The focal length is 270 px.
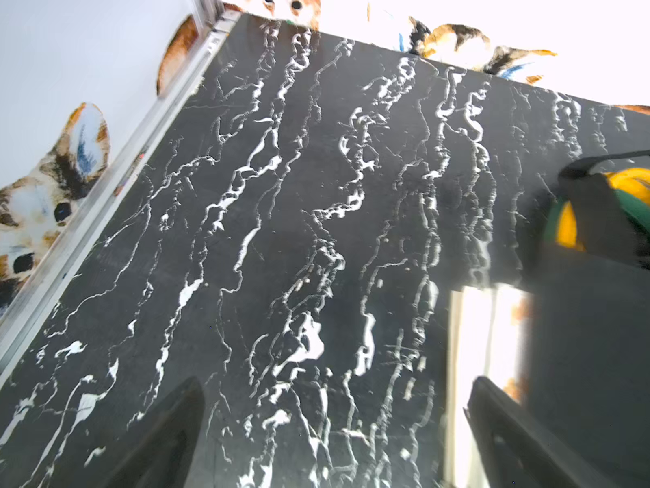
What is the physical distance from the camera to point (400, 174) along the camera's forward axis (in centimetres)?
32.2

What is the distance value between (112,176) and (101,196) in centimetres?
2.4

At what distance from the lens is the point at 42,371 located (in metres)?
0.241

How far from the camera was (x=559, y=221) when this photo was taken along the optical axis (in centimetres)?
27.8

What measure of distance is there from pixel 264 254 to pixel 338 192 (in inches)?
4.11

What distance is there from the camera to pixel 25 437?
8.86 inches

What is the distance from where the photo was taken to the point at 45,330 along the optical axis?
0.829 ft

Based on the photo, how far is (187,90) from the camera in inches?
14.18

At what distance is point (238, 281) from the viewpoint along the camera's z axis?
273mm

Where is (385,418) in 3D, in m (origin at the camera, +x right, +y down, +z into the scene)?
(0.053, 0.140, 0.234)

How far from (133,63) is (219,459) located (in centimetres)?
43.5

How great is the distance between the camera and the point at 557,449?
6.1 cm

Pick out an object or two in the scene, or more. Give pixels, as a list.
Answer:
- bag (632, 358)

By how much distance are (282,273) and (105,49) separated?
1.098ft

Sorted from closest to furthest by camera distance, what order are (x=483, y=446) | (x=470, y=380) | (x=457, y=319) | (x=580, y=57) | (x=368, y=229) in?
(x=483, y=446), (x=470, y=380), (x=457, y=319), (x=368, y=229), (x=580, y=57)

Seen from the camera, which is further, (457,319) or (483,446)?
(457,319)

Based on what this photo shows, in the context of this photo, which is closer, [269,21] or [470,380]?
[470,380]

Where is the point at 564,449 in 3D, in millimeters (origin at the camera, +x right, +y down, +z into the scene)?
(56, 45, 62)
